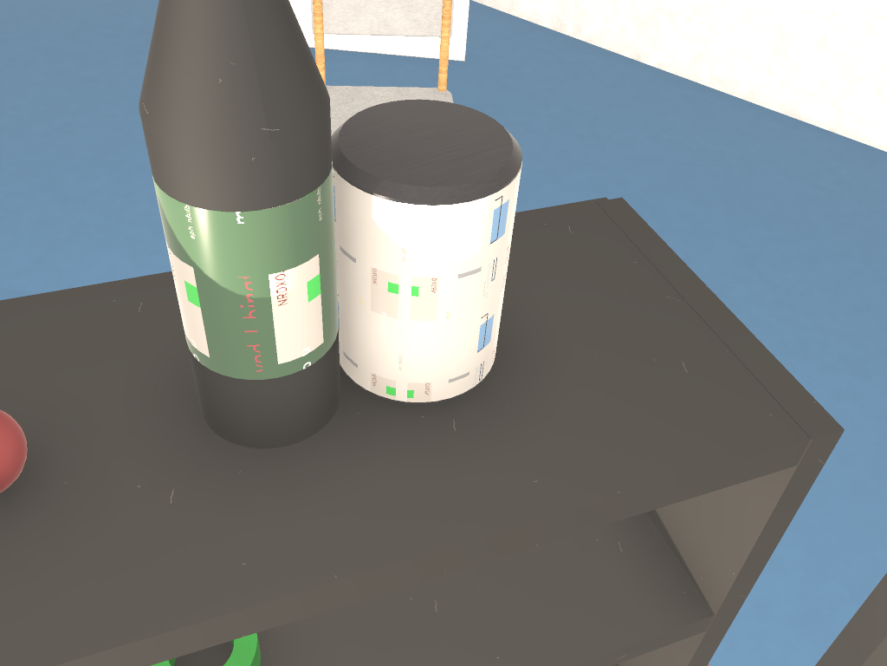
Query: Which one is closer up, the can at (x=422, y=245) or the point at (x=851, y=558)?
Result: the can at (x=422, y=245)
Query: Which one is closer up, the point at (x=130, y=355) or the point at (x=549, y=43)?
Result: the point at (x=130, y=355)
Query: Which one is closer up, the point at (x=42, y=473) or the point at (x=120, y=4)?
Result: the point at (x=42, y=473)
